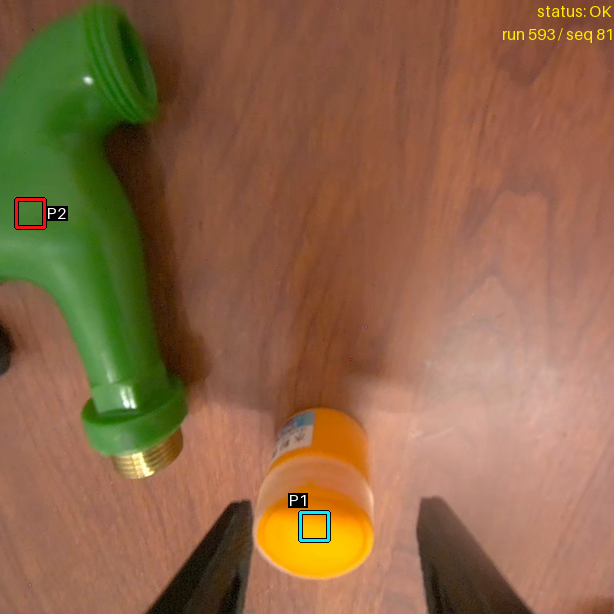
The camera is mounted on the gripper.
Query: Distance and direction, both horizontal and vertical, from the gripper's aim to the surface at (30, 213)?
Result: 6.6 centimeters to the left and 7.3 centimeters up.
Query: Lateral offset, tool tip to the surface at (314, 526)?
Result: It's 0.6 centimeters to the left.
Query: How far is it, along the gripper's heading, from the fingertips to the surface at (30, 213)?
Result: Something like 1.2 centimeters.
